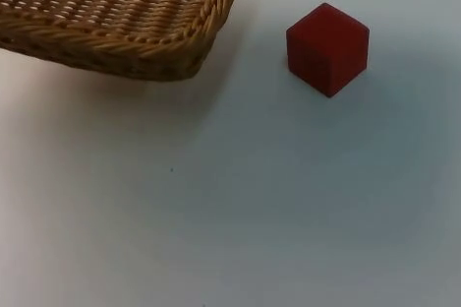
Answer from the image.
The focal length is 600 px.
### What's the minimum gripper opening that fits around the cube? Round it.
Approx. 3 inches.

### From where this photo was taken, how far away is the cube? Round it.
Approx. 19 inches.

